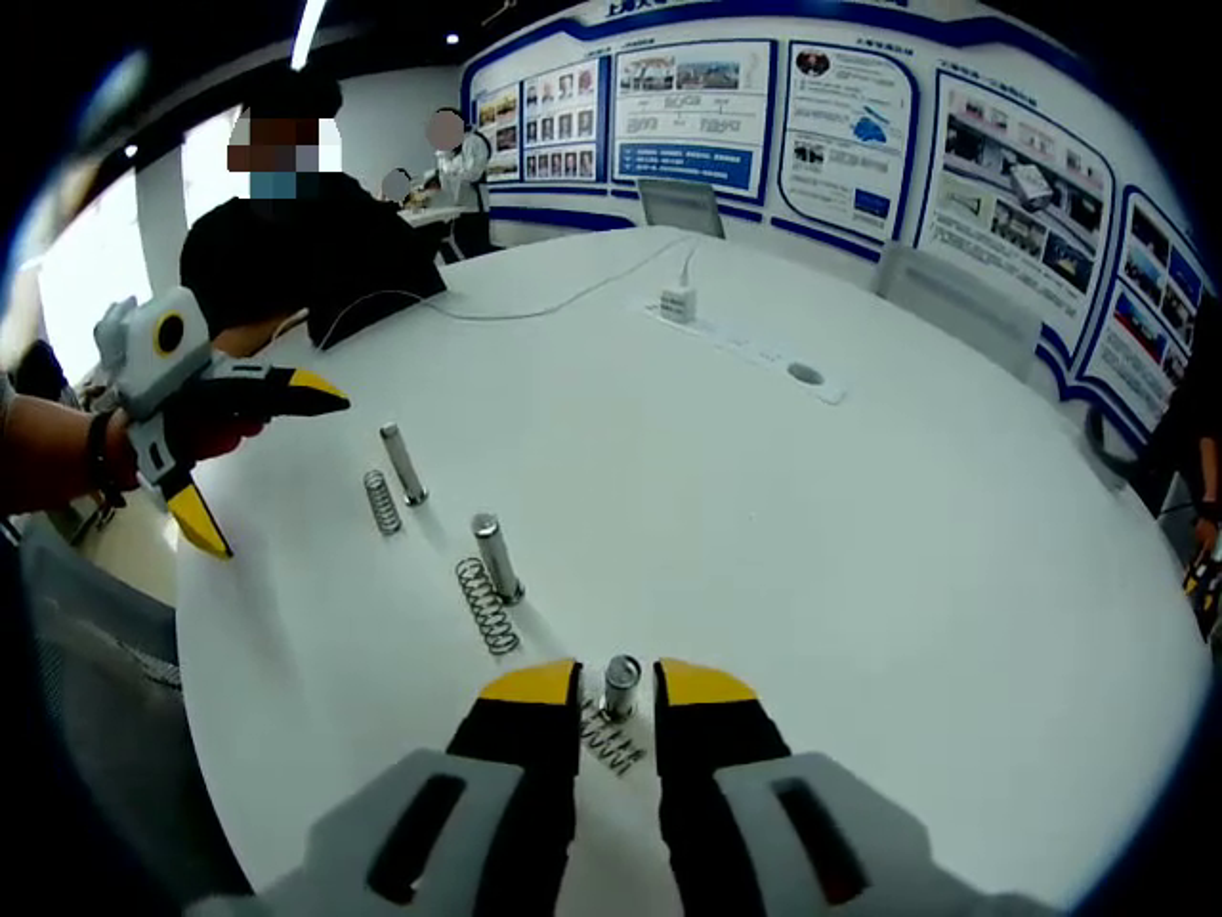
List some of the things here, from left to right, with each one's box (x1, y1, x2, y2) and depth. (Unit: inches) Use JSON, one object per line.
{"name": "metal spring", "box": [363, 470, 401, 535], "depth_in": 9.1}
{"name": "silver metal pin", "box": [380, 422, 428, 506], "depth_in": 9.2}
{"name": "metal spring", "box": [454, 558, 519, 655], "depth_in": 7.5}
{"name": "silver metal pin", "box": [472, 514, 525, 606], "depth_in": 6.2}
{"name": "metal spring", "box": [580, 697, 647, 778], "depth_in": 5.7}
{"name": "silver metal pin", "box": [600, 655, 642, 722], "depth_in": 4.6}
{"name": "gray chair", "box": [638, 180, 726, 239], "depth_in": 53.0}
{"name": "white power strip", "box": [643, 302, 846, 405], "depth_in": 14.5}
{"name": "white power adapter", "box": [659, 246, 697, 325], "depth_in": 16.9}

